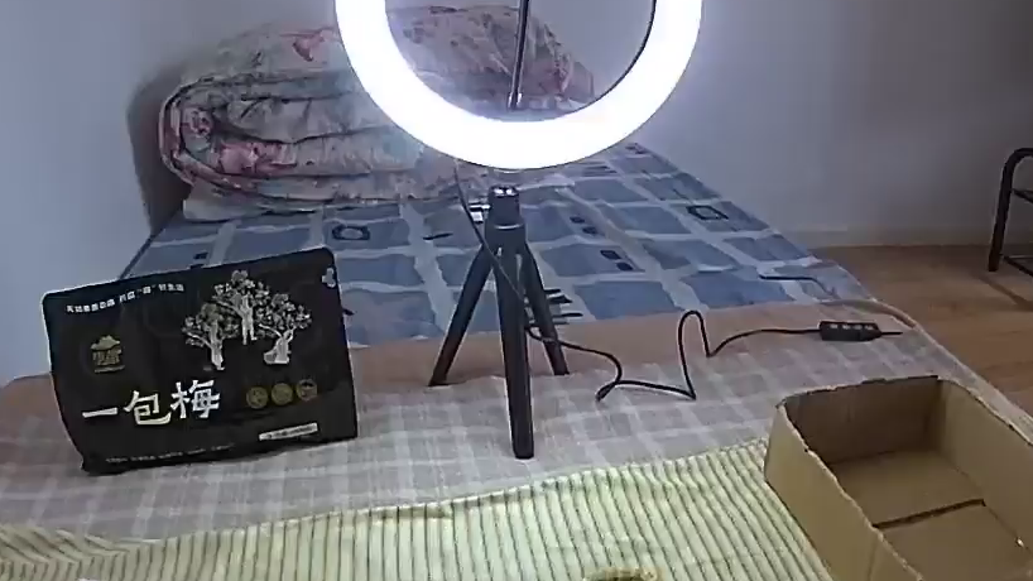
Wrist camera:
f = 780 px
[request] Sorting the image centre and the black snack bag located at column 205, row 361 by x ascending, which comes first, the centre or the object? Return JSON.
[reply] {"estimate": "the object"}
[request] Is the empty cardboard box located at column 950, row 513 closest to the right or left edge of the photo? Return JSON.
[reply] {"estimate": "right"}
